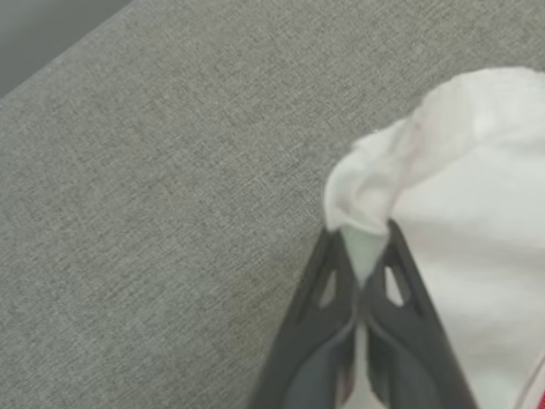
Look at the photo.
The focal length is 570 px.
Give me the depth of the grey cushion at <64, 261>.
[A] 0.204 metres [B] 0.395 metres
A
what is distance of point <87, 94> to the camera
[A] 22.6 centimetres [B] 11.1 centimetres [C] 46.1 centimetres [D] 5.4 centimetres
A
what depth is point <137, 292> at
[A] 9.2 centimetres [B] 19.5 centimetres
B
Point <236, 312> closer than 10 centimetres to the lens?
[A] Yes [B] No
B
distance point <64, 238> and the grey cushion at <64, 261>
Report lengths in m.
0.008 metres
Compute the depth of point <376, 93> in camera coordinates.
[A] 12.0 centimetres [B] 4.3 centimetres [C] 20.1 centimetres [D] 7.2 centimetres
C
